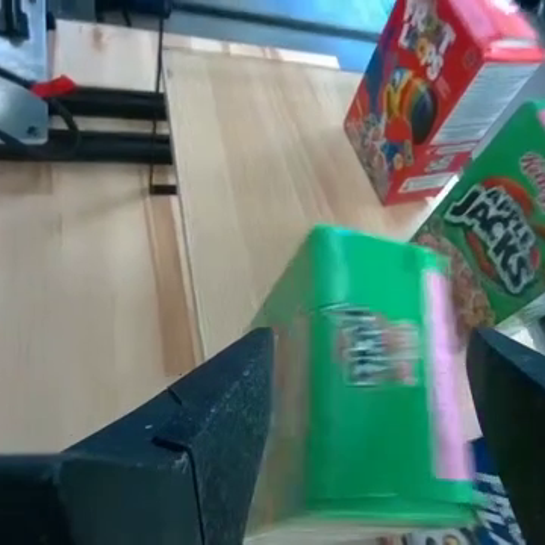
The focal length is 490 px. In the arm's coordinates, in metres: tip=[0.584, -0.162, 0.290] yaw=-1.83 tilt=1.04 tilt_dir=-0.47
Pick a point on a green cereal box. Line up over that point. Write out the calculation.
Green cereal box: at (376, 377)
Where the gripper would land: (377, 357)
Gap right in the image ≈ 0.000 m
Gap up in the image ≈ -0.004 m
Image right, in the arm's axes = (cos(yaw), sin(yaw)) = (cos(-1.83), sin(-1.83)) = (-0.256, -0.967)
Image up, in the arm's axes = (-sin(yaw), cos(yaw)) = (0.967, -0.256)
Move = gap right · image right + gap up · image up = 0.000 · (-0.256, -0.967) + (-0.004) · (0.967, -0.256) = (-0.004, 0.001) m
Goal = tip + move = (0.584, -0.162) + (-0.004, 0.001) = (0.580, -0.161) m
Length of the move = √((-0.004)² + 0.001²) = 0.004 m
Already lined up (within 0.02 m)? 0.004 < 0.02, so yes
